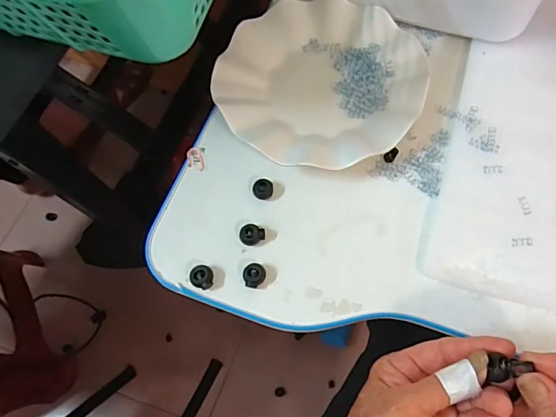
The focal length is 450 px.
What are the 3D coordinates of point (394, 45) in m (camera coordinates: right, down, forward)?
(0.112, -0.154, 0.412)

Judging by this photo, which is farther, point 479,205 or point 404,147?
point 404,147

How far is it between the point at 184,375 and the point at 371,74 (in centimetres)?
79.4

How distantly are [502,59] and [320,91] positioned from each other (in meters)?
0.180

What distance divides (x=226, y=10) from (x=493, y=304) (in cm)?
49.0

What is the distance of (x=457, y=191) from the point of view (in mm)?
363

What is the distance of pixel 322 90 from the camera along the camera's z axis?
1.366 feet

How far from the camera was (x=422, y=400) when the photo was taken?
0.845ft

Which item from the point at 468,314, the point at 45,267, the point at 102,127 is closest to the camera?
the point at 468,314

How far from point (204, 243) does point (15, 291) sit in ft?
2.411

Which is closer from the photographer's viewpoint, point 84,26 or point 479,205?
point 84,26

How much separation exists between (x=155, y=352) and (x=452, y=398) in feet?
2.781

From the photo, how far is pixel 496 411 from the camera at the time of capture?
240 millimetres

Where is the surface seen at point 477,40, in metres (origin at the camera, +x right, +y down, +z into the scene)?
(0.199, -0.167, 0.420)

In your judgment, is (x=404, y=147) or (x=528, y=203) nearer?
(x=528, y=203)

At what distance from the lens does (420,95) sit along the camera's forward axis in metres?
0.381

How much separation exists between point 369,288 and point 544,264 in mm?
143

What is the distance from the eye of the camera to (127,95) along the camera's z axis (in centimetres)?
105.4

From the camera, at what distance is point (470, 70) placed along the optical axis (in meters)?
0.410

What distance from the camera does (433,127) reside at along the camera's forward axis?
397 mm

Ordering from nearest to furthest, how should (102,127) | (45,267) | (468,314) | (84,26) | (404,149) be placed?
(84,26)
(468,314)
(404,149)
(102,127)
(45,267)

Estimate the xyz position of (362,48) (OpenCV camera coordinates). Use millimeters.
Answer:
(83, -154, 424)

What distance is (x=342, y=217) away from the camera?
1.239ft
